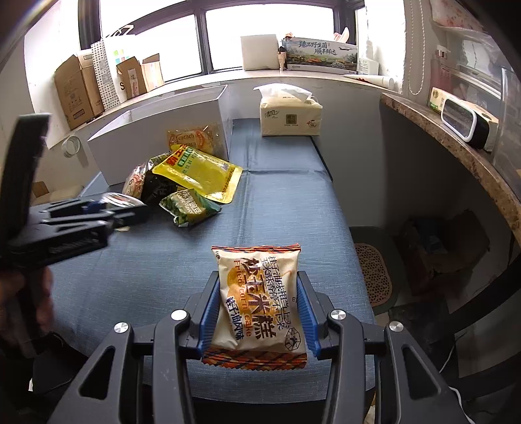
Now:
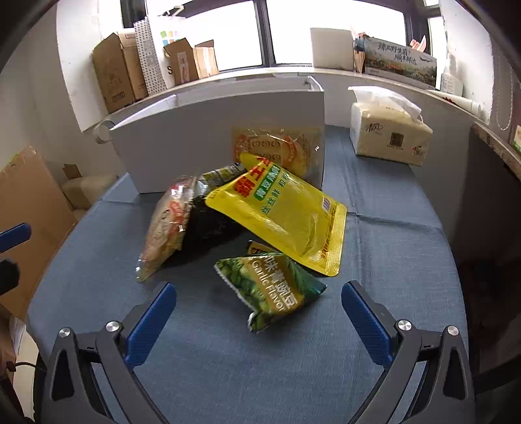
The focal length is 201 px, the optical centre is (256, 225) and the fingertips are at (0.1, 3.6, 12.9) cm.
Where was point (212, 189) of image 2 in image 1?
[156, 165]
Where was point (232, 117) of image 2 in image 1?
[165, 124]
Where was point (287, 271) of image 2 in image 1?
[194, 196]
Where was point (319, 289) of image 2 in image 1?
[217, 208]
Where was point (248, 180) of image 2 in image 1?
[174, 157]
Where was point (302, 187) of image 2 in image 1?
[207, 157]
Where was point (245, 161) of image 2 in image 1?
[174, 148]
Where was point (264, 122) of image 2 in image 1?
[184, 124]
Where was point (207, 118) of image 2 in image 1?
[150, 127]
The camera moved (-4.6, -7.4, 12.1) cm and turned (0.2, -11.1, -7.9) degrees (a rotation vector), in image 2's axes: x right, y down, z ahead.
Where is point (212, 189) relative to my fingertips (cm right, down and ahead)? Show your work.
Same point in image 1: (156, 165)
Lens distortion: too large to triangulate
Depth ~ 17.0 cm
Right of the camera ~ -3.8 cm
Down from the camera ~ -3.2 cm
Offset = (right, down, depth) - fingertips = (-3.8, -3.2, 17.0) - (0.1, 3.6, 12.9) = (-3.9, -6.8, 4.1) cm
If I closed now, would that point be between the fingertips? no
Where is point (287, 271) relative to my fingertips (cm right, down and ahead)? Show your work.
Same point in image 1: (194, 196)
Lens distortion: small
Corrected for the turn = (194, 196) rotated by (-0.2, 11.1, 7.9) degrees = (239, 192)
Shift in y = 192 - 271 = -79 px
Pixels from centre = 192 - 225 = -33 px
Depth = (focal length * move down - pixels from centre * move ahead) / shift = (201 * (-7.4) - (-33) * 12.1) / (-79) = (-1487.4 - (-399.3)) / (-79) = -1088.1 / (-79) = 13.8 cm
Right of the camera = (x - centre x) * depth / focal length = (287 - 256) * 13.8 / 201 = 2.1 cm
Down from the camera = (y - centre y) * depth / focal length = (271 - 225) * 13.8 / 201 = 3.2 cm
Offset = (right, down, depth) - fingertips = (2.1, 3.2, 13.8) - (0.1, 3.6, 12.9) = (2.0, -0.4, 0.9) cm
If I closed now, would that point be between the fingertips? maybe
